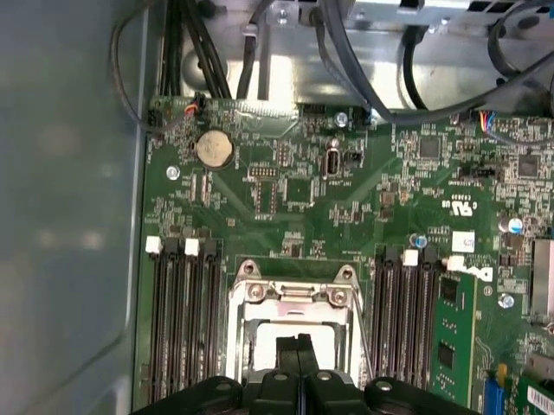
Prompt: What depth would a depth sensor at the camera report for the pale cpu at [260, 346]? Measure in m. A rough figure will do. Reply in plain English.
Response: 0.19 m from the camera.

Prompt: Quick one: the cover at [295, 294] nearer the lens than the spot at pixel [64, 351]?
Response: no

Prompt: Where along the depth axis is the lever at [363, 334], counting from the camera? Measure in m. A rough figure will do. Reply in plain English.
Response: It's roughly 0.19 m from the lens.

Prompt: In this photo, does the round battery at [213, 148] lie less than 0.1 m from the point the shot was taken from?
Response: no

